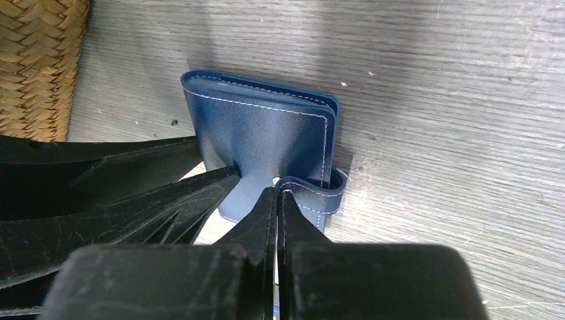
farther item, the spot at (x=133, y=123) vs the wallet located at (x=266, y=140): The spot at (x=133, y=123).
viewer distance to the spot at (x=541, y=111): 96 mm.
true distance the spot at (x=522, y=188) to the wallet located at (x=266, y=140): 110 mm.
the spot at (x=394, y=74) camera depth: 107 mm.
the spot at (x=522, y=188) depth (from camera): 117 mm.
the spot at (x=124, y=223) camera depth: 113 mm.
